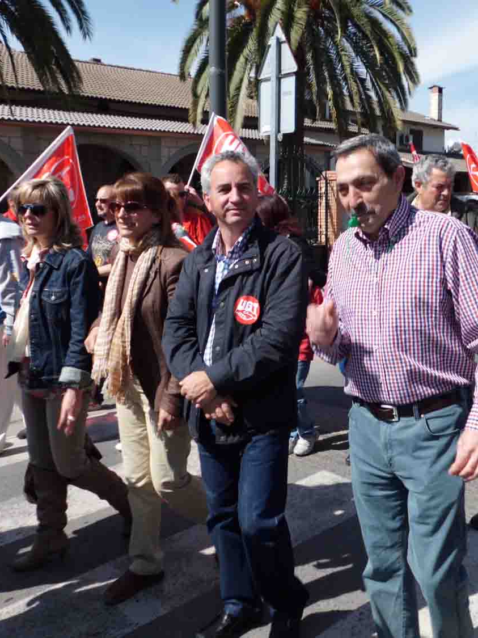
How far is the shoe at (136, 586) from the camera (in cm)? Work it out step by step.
Edges: (104, 603), (163, 570)
True size across the line of sight ≈ 27.4 cm
Size in pixels = √((163 − 104)² + (603 − 570)²) = 68 px
Focal length ≈ 640 px
Depth = focal length × true size ÷ size in pixels = 640 × 27.4 ÷ 68 = 257.9 cm
